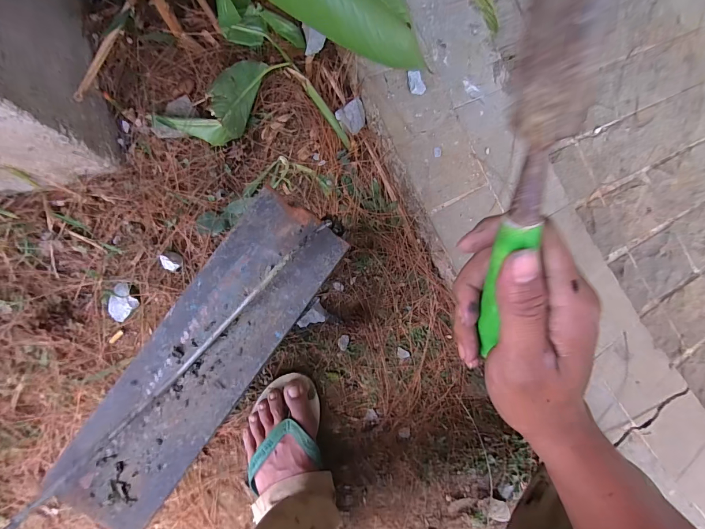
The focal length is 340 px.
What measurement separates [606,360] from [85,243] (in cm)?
75.0

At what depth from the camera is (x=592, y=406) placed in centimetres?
47.2

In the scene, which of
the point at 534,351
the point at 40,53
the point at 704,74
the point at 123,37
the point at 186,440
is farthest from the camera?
the point at 704,74

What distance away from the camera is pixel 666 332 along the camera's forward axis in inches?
24.84

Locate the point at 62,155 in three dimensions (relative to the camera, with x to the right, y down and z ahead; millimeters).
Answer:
(-357, -134, 414)

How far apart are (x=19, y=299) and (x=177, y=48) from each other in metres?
0.408

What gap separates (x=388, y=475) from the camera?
20.74 inches

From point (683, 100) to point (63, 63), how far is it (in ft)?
3.318

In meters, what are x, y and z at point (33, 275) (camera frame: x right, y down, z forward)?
(-0.437, 0.015, 0.461)

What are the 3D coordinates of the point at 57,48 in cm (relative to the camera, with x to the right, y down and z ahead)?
(-34.9, -25.6, 39.9)

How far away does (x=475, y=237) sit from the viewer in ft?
0.645

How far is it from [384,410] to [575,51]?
50.9 centimetres

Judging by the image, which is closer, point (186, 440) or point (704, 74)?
point (186, 440)

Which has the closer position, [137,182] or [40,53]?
[40,53]

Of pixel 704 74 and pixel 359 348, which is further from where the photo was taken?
pixel 704 74

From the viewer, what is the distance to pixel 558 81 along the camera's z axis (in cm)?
13.1

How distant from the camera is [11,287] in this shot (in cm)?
45.4

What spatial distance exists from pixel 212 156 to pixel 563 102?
18.19 inches

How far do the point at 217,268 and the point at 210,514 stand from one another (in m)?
0.418

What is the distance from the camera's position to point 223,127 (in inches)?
18.03

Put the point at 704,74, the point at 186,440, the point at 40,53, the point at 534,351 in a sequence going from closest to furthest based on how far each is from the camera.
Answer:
the point at 534,351 → the point at 186,440 → the point at 40,53 → the point at 704,74

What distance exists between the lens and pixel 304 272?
1.052 feet

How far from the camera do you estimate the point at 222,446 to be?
506 millimetres
